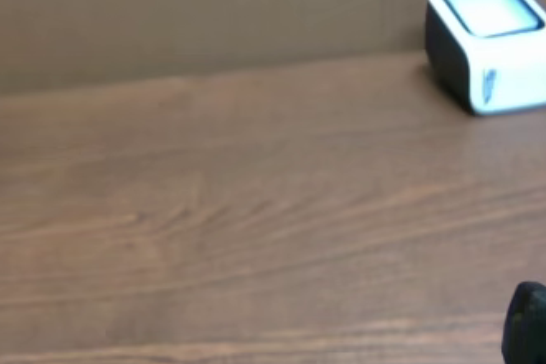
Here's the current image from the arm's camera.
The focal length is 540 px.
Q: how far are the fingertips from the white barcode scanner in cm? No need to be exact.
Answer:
45 centimetres
